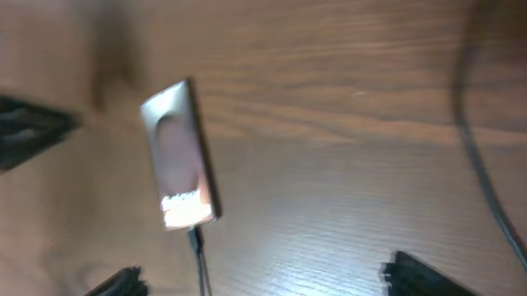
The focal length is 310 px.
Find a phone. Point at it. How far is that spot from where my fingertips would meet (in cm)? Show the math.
Where the fingertips would meet: at (253, 287), depth ≈ 9.5 cm
Phone: at (190, 205), depth ≈ 35.9 cm
Ahead = object depth − fingertip depth = 35.9 − 9.5 = 26.4 cm
Right of the fingertips ≈ -7.3 cm
Down from the fingertips ≈ 0.4 cm
Straight-line distance = √(ahead² + right² + down²) = √(26.4² + (-7.3)² + 0.4²) = 27.4 cm
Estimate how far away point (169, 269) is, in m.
0.377
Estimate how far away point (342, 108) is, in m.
0.282
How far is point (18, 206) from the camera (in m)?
0.526
